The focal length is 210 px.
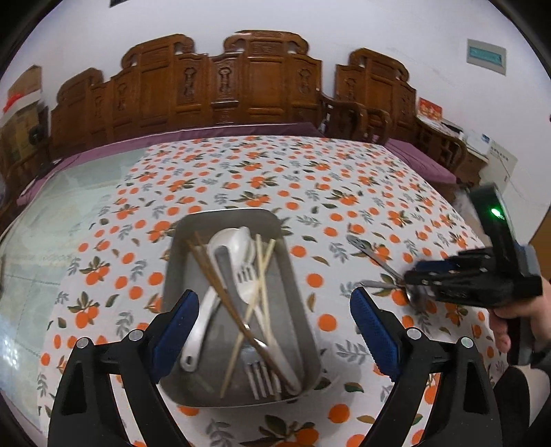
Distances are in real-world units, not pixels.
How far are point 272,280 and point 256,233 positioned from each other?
68 mm

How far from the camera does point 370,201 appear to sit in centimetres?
39.2

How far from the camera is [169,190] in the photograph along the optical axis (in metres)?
0.379

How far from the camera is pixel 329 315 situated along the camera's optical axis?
0.712ft

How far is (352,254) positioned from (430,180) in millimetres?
962

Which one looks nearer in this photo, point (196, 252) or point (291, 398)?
point (291, 398)

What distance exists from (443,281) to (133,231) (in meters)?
0.422

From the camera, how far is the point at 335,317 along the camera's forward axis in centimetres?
21.6

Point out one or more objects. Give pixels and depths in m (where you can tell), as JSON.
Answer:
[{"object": "metal tray", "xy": [283, 298], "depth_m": 0.230}, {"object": "glass-topped table", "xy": [69, 206]}, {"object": "tablecloth", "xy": [310, 178], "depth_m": 0.438}]

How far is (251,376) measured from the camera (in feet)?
0.531

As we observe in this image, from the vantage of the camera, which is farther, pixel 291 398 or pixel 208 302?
pixel 208 302

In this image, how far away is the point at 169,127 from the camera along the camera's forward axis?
42.10 inches

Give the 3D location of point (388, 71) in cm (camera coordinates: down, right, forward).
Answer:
(-116.8, 81.8, 101.7)

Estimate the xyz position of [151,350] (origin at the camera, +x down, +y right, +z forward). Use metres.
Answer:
(0.044, -0.047, 0.061)

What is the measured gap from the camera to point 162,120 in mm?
1040

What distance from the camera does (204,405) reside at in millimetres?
136

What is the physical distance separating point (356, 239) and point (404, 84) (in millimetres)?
1608

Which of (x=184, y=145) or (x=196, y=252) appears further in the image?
(x=184, y=145)
